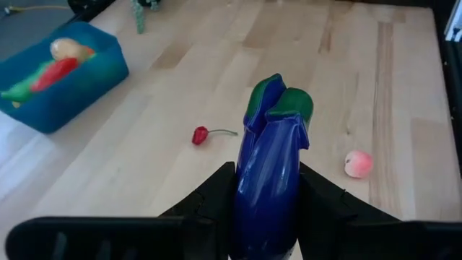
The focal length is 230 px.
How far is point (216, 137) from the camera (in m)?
0.327
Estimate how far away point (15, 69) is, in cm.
37.4
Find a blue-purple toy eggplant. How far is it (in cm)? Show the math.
Pixel: (265, 199)
Endpoints: (243, 171), (298, 178)
Size in the image = √((298 − 243)² + (178 − 171)²) = 55 px
Real size ≈ 2.0 cm
Distance from the camera = focal length × real size / size in the image = 230 × 2.0 / 55 = 8.4 cm
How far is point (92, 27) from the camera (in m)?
0.399
